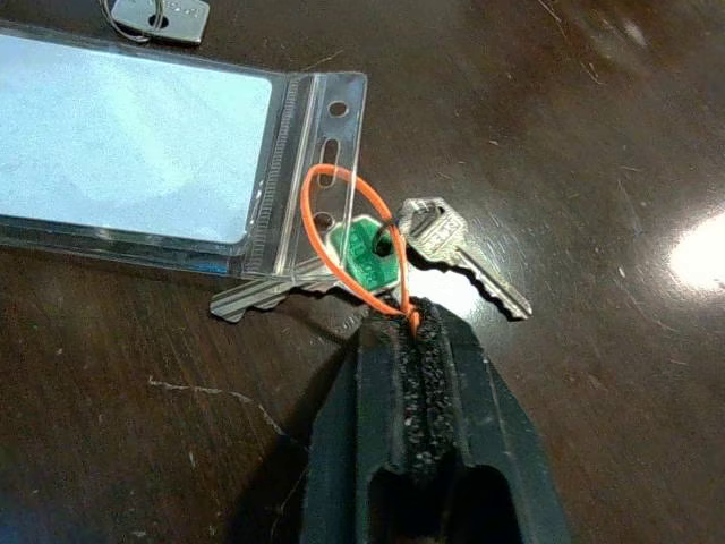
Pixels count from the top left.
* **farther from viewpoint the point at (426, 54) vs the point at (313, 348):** the point at (426, 54)
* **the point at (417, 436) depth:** 67 mm
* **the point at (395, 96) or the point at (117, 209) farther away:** the point at (395, 96)
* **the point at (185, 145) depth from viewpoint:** 117 mm
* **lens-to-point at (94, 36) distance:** 127 mm
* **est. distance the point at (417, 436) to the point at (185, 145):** 94 mm
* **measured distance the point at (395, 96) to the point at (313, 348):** 85 mm
